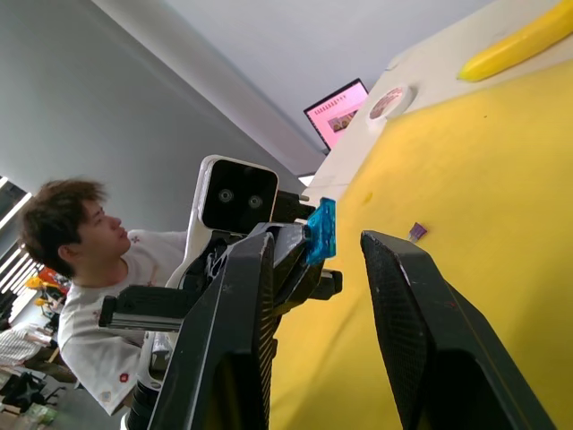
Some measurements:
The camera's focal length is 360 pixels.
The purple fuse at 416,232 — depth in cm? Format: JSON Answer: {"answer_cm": 35.9}
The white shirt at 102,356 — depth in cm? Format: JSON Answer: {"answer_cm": 79.4}
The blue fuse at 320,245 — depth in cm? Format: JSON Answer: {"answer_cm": 10.0}
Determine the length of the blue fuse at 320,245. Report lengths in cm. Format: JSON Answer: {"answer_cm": 1.8}
